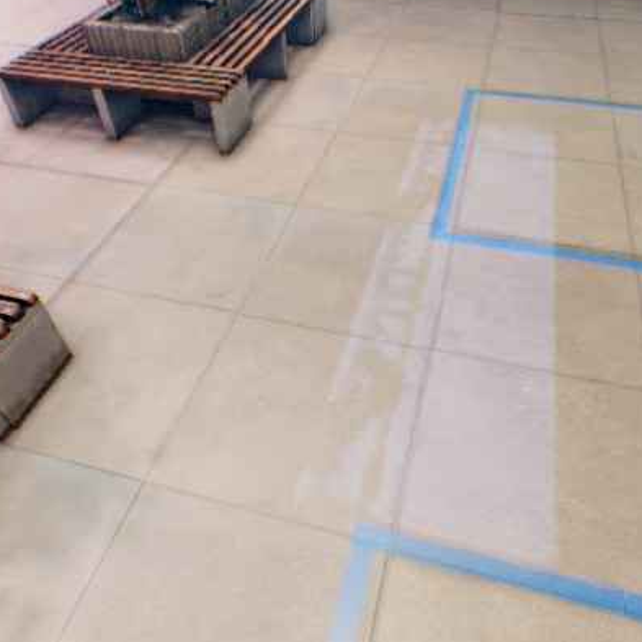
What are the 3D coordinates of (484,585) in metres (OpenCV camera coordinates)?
(0.85, 1.38, 2.59)

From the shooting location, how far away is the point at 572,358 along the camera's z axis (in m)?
3.68

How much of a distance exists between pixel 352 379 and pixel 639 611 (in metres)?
2.04

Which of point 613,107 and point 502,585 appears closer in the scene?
point 502,585

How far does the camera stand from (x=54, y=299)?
4.22 metres

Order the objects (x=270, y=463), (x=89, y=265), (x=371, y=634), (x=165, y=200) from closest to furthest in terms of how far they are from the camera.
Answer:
(x=371, y=634) < (x=270, y=463) < (x=89, y=265) < (x=165, y=200)

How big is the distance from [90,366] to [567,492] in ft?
10.6

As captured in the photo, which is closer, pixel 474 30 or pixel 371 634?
pixel 371 634

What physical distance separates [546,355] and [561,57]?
567 cm

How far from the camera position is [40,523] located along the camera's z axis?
2.88m

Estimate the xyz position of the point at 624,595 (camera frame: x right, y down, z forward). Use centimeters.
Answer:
(155, 140, 255)

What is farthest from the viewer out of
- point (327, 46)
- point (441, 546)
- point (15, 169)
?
point (327, 46)

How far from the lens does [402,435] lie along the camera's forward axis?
325 cm

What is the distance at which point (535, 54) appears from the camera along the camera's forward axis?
7.62 metres

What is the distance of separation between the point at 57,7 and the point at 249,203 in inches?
282

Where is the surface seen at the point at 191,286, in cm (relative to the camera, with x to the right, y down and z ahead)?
(-105, -26, 430)

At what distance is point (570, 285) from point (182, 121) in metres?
4.69

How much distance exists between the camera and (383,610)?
2.52 m

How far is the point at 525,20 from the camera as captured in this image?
28.3 feet

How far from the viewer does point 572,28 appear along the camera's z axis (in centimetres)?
832

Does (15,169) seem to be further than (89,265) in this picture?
Yes

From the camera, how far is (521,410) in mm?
3368

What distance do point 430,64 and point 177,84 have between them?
12.0 feet
